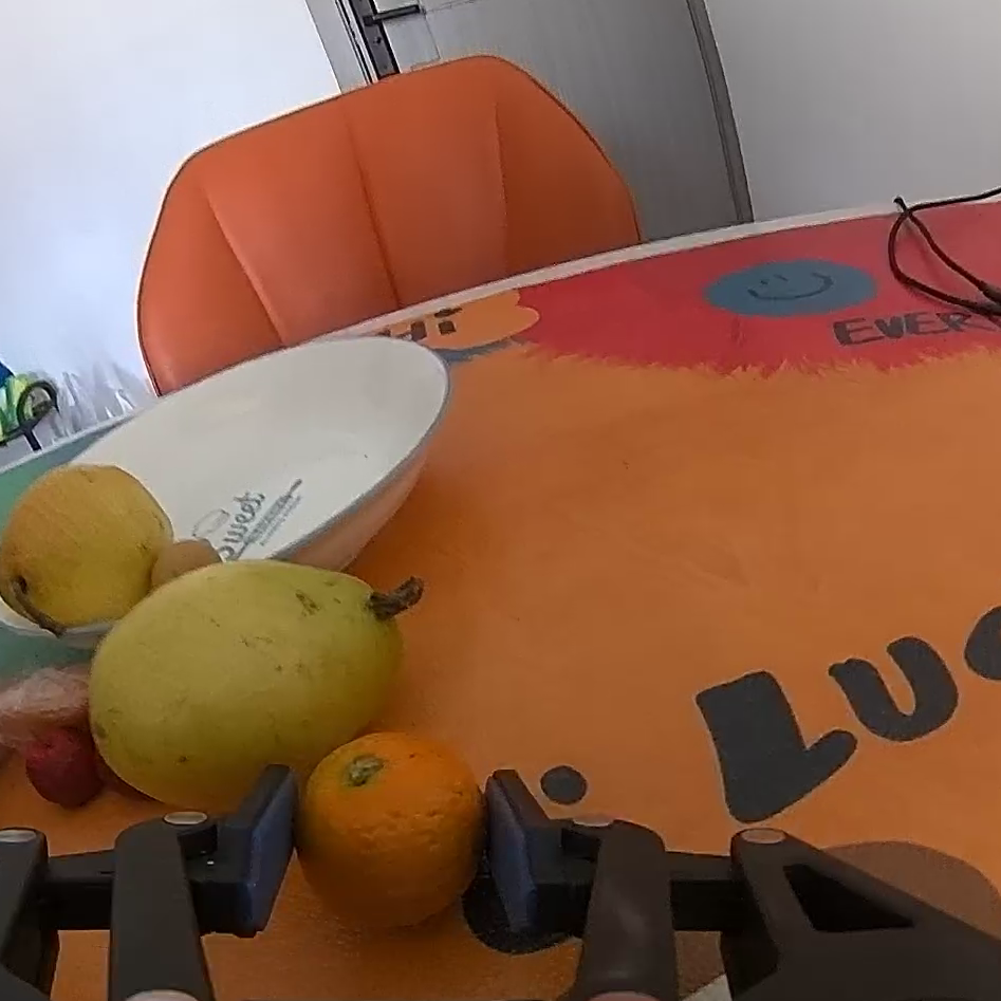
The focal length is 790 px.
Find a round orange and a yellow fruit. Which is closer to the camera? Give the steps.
Round orange: pixel (392, 812), depth ~ 11.8 cm
Yellow fruit: pixel (240, 668), depth ~ 16.9 cm
Compare the depths: 11.8 < 16.9
Closer: round orange
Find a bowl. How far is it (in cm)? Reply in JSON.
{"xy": [293, 453], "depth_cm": 34.5}
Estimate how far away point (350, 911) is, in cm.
12.3
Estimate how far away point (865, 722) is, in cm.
15.7
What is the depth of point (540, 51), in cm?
146.3
